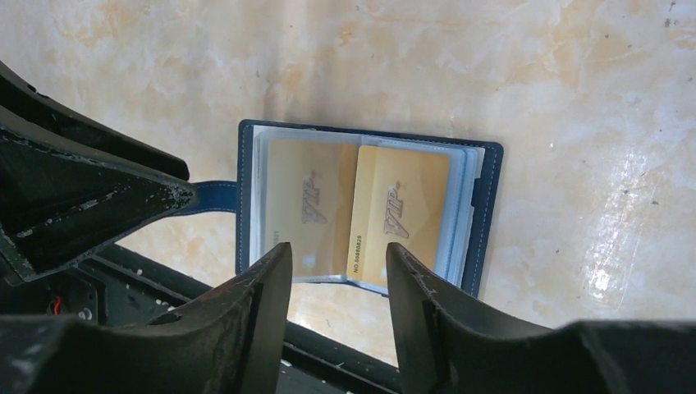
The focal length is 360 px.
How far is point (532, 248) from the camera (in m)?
0.193
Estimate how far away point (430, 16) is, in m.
0.198
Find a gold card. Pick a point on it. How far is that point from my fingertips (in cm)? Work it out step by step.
Where the fingertips would meet: pixel (338, 248), depth ~ 14.9 cm
Gold card: pixel (402, 176), depth ~ 20.5 cm
Ahead = object depth - fingertip depth = 20.5 - 14.9 = 5.6 cm
Right of the fingertips ~ 3.5 cm
Down from the fingertips ~ -3.4 cm
Straight-line distance = sqrt(ahead**2 + right**2 + down**2) = sqrt(5.6**2 + 3.5**2 + (-3.4)**2) = 7.4 cm
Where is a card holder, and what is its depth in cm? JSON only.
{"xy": [474, 156], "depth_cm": 19.0}
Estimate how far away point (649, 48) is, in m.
0.160
